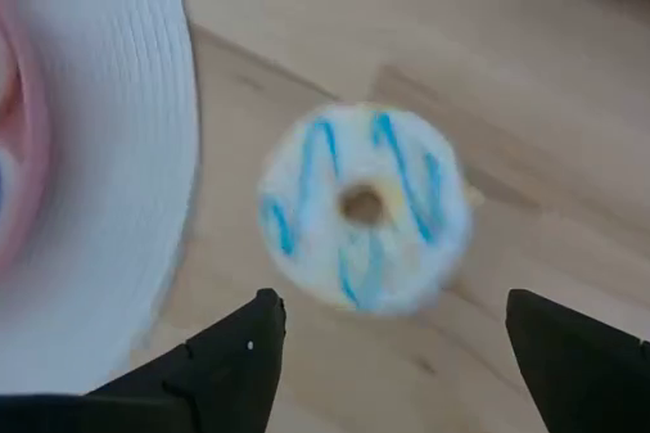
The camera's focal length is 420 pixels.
left-right and up-down from the gripper's centerline to the donut at <365, 208> (centimetres; positive means right and down): -0.7, -0.9
gripper advance needed to reach the donut at <365, 208> (centimetres): 5.6
